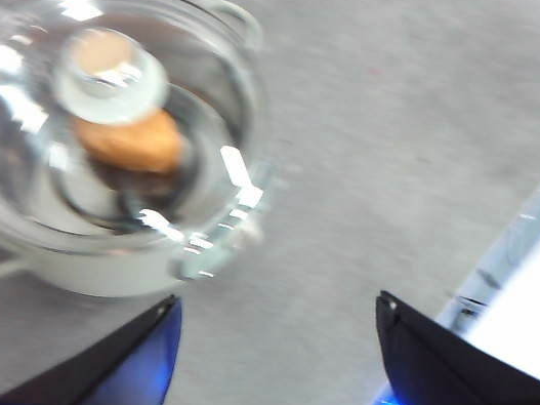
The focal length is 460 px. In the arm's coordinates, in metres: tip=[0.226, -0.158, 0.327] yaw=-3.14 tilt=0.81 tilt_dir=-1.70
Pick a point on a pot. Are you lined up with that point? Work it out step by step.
Pot: at (138, 266)
Going straight down, the gripper lands at: (229, 395)
Offset right in the picture: about -0.075 m
Offset up in the picture: about 0.080 m
Picture right, in the arm's axes = (cos(yaw), sin(yaw)) = (cos(-3.14), sin(-3.14)) = (-1.000, -0.002)
Picture up, in the arm's axes = (-sin(yaw), cos(yaw)) = (0.002, -1.000)
Move = offset right * picture right + offset up * picture up = -0.075 * (-1.000, -0.002) + 0.080 * (0.002, -1.000) = (0.075, -0.080) m
Target = tip + move = (0.226, -0.158) + (0.075, -0.080) = (0.301, -0.238) m
Distance to move = sqrt(0.075^2 + (-0.080)^2) = 0.110 m
Lined up (within 0.02 m)? 0.110 >= 0.02, so no
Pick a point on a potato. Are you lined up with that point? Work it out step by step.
Potato: at (132, 140)
Going straight down, the gripper lands at: (229, 395)
Offset right in the picture: about -0.093 m
Offset up in the picture: about 0.188 m
Picture right, in the arm's axes = (cos(yaw), sin(yaw)) = (cos(-3.14), sin(-3.14)) = (-1.000, -0.002)
Picture up, in the arm's axes = (-sin(yaw), cos(yaw)) = (0.002, -1.000)
Move = offset right * picture right + offset up * picture up = -0.093 * (-1.000, -0.002) + 0.188 * (0.002, -1.000) = (0.093, -0.188) m
Target = tip + move = (0.226, -0.158) + (0.093, -0.188) = (0.319, -0.346) m
Distance to move = sqrt(0.093^2 + (-0.188)^2) = 0.210 m
Lined up (within 0.02 m)? 0.210 >= 0.02, so no
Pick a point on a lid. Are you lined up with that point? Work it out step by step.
Lid: at (97, 122)
Going straight down, the gripper lands at: (229, 395)
Offset right in the picture: about -0.104 m
Offset up in the picture: about 0.161 m
Picture right, in the arm's axes = (cos(yaw), sin(yaw)) = (cos(-3.14), sin(-3.14)) = (-1.000, -0.002)
Picture up, in the arm's axes = (-sin(yaw), cos(yaw)) = (0.002, -1.000)
Move = offset right * picture right + offset up * picture up = -0.104 * (-1.000, -0.002) + 0.161 * (0.002, -1.000) = (0.104, -0.161) m
Target = tip + move = (0.226, -0.158) + (0.104, -0.161) = (0.330, -0.319) m
Distance to move = sqrt(0.104^2 + (-0.161)^2) = 0.192 m
Lined up (within 0.02 m)? 0.192 >= 0.02, so no
